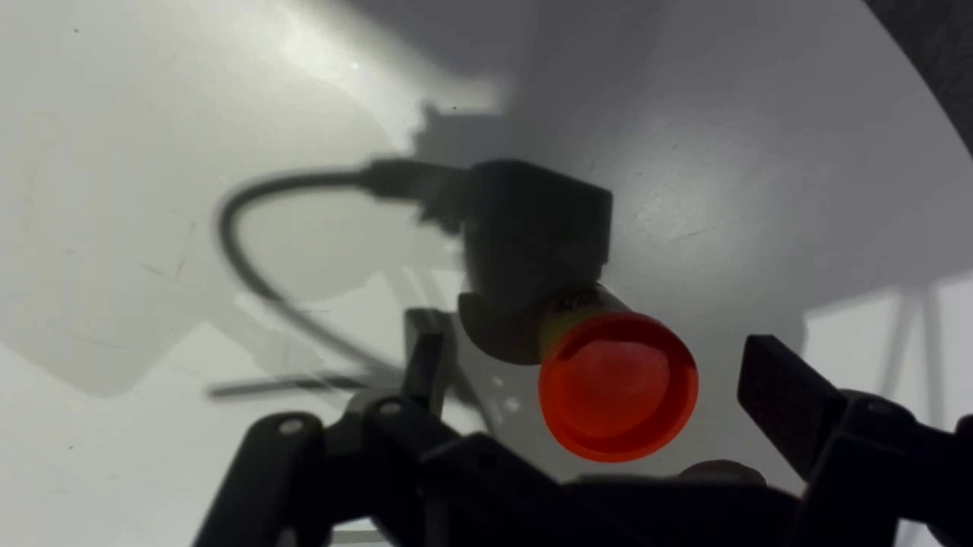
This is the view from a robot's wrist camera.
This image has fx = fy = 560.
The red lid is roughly 51 millimetres across.
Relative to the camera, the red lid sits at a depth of 180 millimetres.
